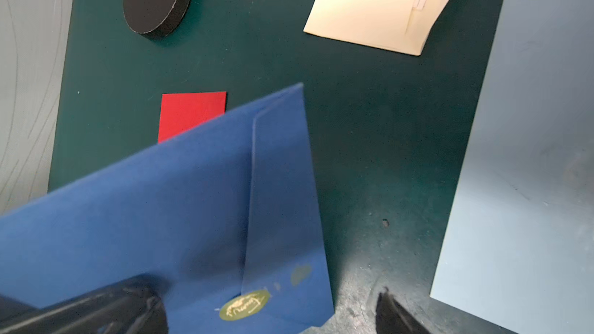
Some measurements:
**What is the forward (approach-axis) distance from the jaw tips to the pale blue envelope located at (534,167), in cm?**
In the pointing direction, the distance still to close between the jaws and the pale blue envelope located at (534,167) is 8.9 cm.

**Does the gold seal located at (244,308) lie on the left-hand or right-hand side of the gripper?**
With respect to the fingers, the gold seal located at (244,308) is located on the left.

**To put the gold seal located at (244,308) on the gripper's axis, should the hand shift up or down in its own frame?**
In gripper coordinates, pointing straight at the gold seal located at (244,308) requires the gripper to move down.

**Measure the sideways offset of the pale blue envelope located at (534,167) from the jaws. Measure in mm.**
The off-center distance of the pale blue envelope located at (534,167) from the gripper centerline is 182 mm to the right.

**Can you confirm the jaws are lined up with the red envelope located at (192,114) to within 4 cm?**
no

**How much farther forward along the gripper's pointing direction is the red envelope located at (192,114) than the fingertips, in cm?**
The axial distance from the jaws to the red envelope located at (192,114) is 22.5 cm.

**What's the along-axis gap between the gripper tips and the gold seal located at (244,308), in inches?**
Along the gripper's pointing direction, the gold seal located at (244,308) lies ahead of the fingertips by 1.2 in.

